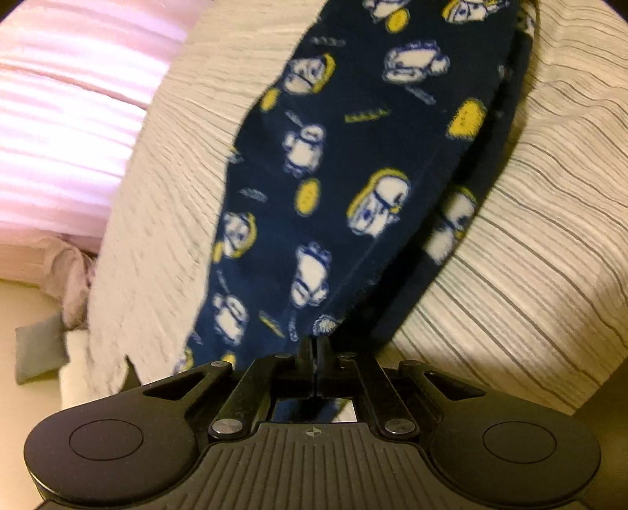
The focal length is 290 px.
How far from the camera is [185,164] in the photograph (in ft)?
1.83

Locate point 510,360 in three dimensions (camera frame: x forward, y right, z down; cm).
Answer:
(13.5, 11.2, 5.1)

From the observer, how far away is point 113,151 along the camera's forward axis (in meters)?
1.42

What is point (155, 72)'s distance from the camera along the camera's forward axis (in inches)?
50.84

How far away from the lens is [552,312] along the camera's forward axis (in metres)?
0.12

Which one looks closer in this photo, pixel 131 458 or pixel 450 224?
pixel 131 458

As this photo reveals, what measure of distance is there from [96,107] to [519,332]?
2005 mm

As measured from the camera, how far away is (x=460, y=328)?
158mm

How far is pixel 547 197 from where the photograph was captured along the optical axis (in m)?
0.13

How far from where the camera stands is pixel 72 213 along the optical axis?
55.54 inches

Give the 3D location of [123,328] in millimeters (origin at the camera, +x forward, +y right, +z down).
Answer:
(761, -584, 175)

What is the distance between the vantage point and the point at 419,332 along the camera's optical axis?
177mm

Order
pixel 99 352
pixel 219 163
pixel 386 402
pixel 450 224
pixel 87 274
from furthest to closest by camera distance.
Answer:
pixel 87 274 → pixel 99 352 → pixel 219 163 → pixel 450 224 → pixel 386 402

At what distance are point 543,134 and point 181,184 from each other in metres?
0.60

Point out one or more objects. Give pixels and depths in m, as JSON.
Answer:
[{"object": "pinkish cloth", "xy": [67, 283], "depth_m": 1.403}, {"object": "striped bed cover", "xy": [530, 255], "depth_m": 0.135}]

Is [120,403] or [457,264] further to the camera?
[457,264]

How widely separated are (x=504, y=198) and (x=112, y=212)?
1.50 m

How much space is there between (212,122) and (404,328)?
51.8 centimetres
